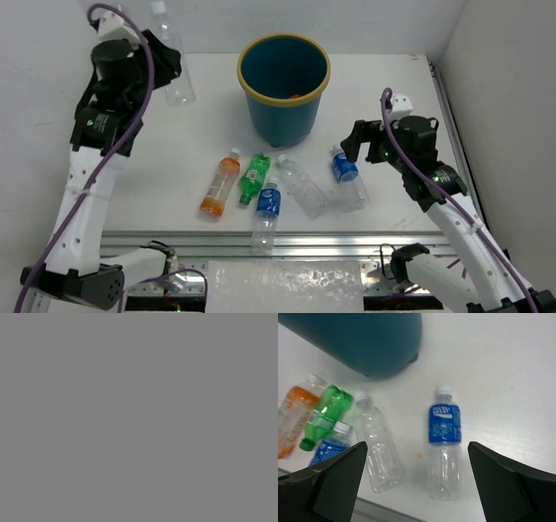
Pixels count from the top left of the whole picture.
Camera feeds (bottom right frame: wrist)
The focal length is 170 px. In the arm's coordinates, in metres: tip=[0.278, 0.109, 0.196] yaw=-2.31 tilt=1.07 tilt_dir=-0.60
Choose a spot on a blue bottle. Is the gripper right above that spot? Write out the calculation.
Blue bottle: at (445, 426)
Where the gripper would land: (442, 450)
Error right in the picture ~ 0.013 m
Error up in the picture ~ 0.039 m
Picture right, in the arm's axes = (cos(yaw), sin(yaw)) = (cos(-2.31), sin(-2.31)) = (-0.674, -0.739)
Picture up, in the arm's axes = (-sin(yaw), cos(yaw)) = (0.739, -0.674)
Move = error right * picture right + error up * picture up = 0.013 * (-0.674, -0.739) + 0.039 * (0.739, -0.674) = (0.020, -0.036) m
Goal = tip + move = (0.278, 0.109) + (0.020, -0.036) = (0.298, 0.073) m
Length of the move = sqrt(0.020**2 + (-0.036)**2) = 0.041 m
Lined up (within 0.02 m)? 0.041 >= 0.02, so no
